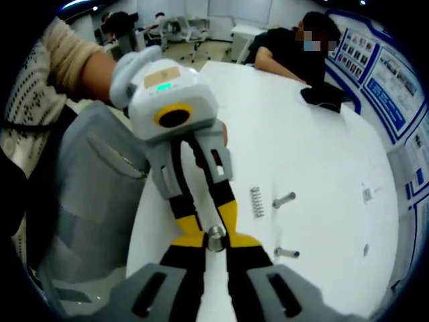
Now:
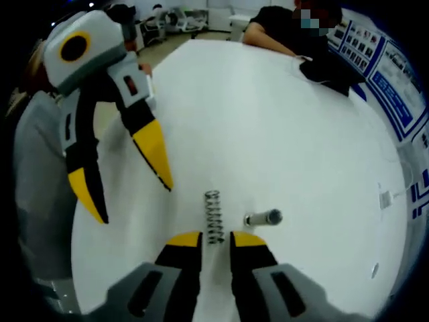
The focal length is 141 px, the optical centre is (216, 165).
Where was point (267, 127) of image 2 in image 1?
[280, 147]
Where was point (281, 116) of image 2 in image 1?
[288, 138]
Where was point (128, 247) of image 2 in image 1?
hidden
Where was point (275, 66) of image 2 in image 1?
[282, 93]
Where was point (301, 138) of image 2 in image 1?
[302, 154]
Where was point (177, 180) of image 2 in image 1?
[231, 182]
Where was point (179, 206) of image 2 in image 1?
[235, 197]
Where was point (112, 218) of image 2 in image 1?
hidden
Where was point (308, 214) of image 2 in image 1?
[307, 201]
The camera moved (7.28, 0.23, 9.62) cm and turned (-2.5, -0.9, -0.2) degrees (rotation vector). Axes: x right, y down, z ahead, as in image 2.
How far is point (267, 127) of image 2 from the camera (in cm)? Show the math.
Match in image 1: (280, 147)
Lens distortion: too large to triangulate
Estimated depth ≈ 18.6 cm
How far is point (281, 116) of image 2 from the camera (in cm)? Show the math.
Match in image 1: (288, 138)
Lens distortion: too large to triangulate
Estimated depth ≈ 19.9 cm
